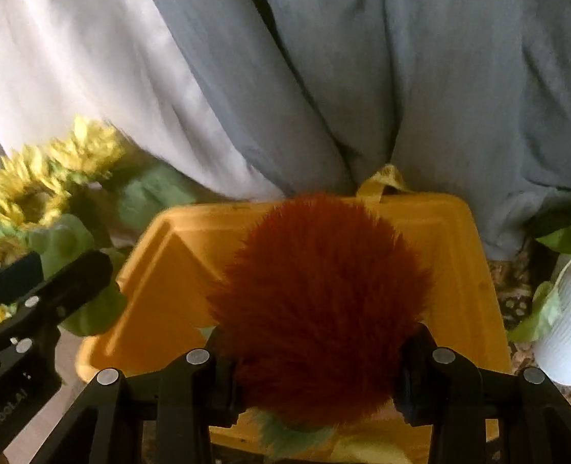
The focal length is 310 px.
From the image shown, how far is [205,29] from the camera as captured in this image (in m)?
0.200

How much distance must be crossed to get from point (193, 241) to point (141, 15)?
0.269m

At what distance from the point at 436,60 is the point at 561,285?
0.613ft

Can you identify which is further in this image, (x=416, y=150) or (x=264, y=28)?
(x=416, y=150)

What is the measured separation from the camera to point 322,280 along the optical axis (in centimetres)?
8.0

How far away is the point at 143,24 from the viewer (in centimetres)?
27.7

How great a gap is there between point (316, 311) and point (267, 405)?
0.107 feet

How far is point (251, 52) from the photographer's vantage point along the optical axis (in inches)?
8.12

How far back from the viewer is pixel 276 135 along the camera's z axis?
271 millimetres

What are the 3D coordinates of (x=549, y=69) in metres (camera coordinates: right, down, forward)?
(0.237, -0.147, 0.181)

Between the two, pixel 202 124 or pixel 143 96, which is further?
pixel 202 124

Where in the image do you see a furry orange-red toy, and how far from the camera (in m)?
(320, 297), 0.079 m

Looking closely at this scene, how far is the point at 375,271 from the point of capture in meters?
0.082

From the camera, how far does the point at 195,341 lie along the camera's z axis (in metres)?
0.331

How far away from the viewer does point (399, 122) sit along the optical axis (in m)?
0.250

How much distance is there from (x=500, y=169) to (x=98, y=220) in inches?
15.96

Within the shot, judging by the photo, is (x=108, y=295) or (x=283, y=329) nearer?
(x=283, y=329)

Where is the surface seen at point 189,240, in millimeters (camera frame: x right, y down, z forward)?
(-101, 9, 321)
